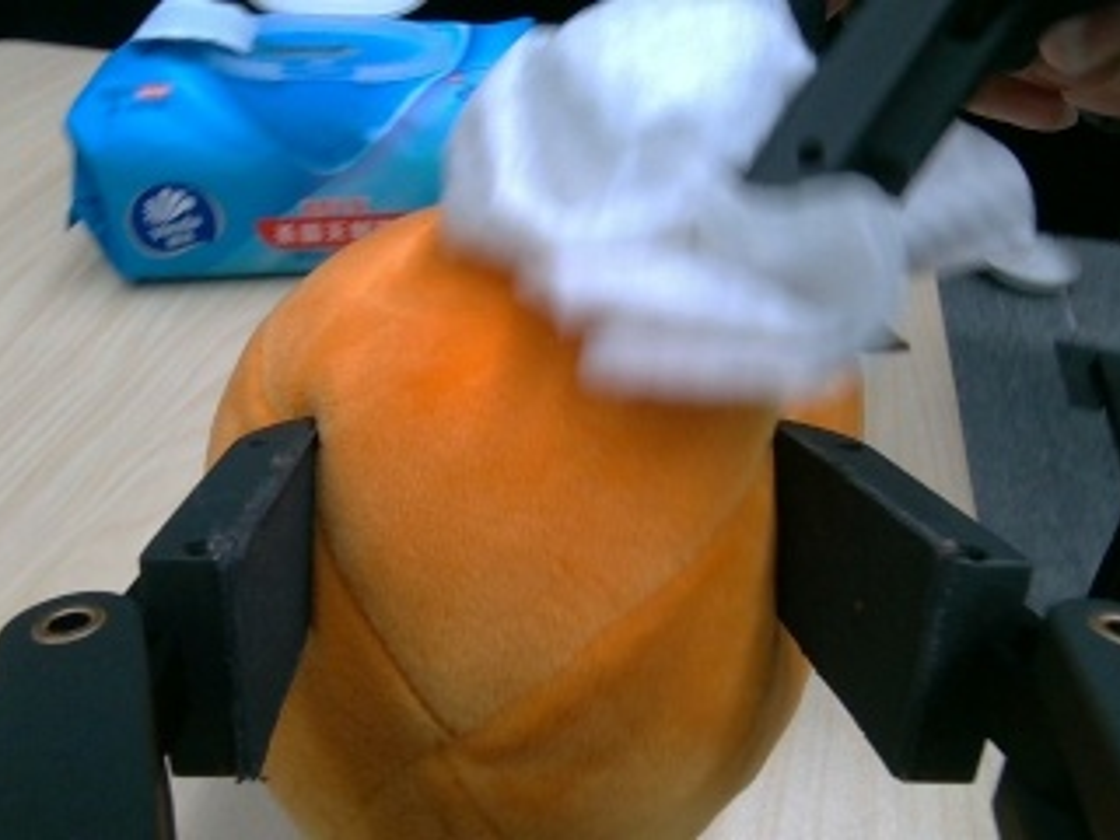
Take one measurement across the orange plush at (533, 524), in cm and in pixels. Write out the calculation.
Real size ≈ 5.3 cm
Opposite edges: (316, 540), (773, 508)
Apparent size = √((773 − 316)² + (540 − 508)²) = 458 px
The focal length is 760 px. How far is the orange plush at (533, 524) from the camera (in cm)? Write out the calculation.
Depth = focal length × real size / apparent size = 760 × 5.3 / 458 = 8.8 cm
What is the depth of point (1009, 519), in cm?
102.1
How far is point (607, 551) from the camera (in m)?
0.088
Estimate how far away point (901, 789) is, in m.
0.176
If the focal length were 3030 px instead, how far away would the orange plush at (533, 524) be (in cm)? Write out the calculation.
Depth = focal length × real size / apparent size = 3030 × 5.3 / 458 = 35.1 cm
